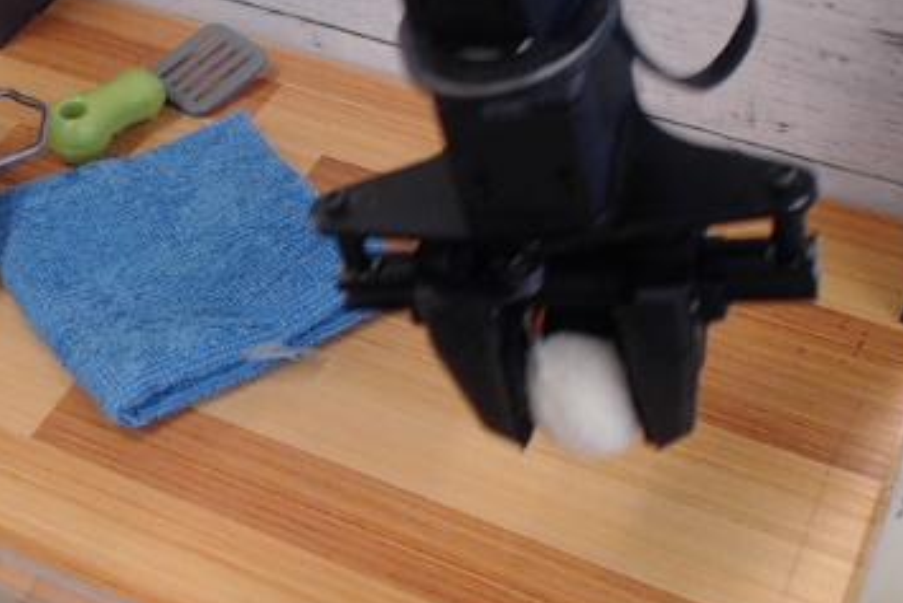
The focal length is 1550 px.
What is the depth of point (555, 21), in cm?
27.3
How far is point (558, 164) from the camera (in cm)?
29.5
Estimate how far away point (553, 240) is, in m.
0.307
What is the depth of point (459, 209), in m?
0.321
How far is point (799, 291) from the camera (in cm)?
31.1
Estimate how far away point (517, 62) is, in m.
0.275
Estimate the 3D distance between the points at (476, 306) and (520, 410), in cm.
3.9
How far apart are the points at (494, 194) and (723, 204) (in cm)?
4.4
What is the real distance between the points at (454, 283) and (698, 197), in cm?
5.4
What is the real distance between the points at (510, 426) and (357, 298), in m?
0.046
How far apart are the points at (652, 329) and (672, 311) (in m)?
0.007
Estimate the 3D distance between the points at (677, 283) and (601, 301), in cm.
2.3
